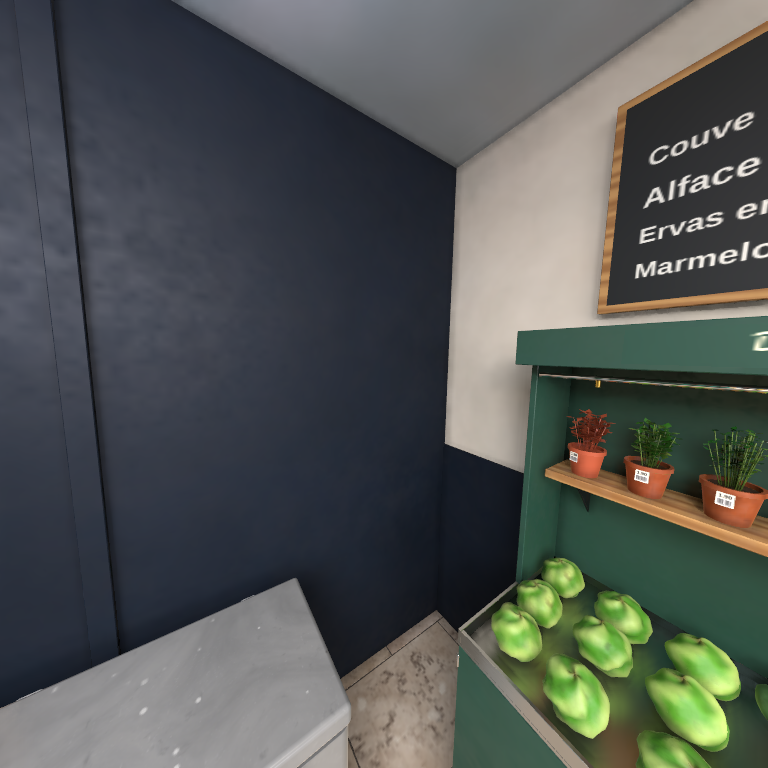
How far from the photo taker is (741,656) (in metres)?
0.71

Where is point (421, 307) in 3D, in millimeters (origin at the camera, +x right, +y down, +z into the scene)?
(195, -398, 1406)

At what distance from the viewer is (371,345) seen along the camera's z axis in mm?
1259

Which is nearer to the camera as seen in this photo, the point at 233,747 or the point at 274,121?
the point at 233,747

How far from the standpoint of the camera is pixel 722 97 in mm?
697

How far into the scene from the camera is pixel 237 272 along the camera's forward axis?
36.59 inches

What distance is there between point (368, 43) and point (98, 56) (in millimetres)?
756

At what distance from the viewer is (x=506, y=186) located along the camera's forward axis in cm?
122.5

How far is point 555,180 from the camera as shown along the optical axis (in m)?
1.06

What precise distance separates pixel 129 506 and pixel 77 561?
176 millimetres

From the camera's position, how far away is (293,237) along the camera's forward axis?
3.345ft

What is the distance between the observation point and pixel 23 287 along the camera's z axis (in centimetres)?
67.5

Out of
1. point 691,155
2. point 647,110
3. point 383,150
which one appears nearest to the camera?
point 691,155

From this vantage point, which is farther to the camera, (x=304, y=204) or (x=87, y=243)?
(x=304, y=204)

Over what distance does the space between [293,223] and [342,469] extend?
1.03m

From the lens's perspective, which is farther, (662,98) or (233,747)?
(662,98)

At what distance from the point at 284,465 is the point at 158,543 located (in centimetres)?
43.8

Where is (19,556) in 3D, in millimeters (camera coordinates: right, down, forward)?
(-967, 457, 716)

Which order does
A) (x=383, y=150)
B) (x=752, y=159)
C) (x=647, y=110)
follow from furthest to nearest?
1. (x=383, y=150)
2. (x=647, y=110)
3. (x=752, y=159)

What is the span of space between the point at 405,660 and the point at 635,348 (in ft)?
5.99

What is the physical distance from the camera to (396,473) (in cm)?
142.5

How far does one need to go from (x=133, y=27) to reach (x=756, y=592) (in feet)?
7.26

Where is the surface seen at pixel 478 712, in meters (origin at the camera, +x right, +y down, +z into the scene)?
(0.262, 0.909, 0.748)
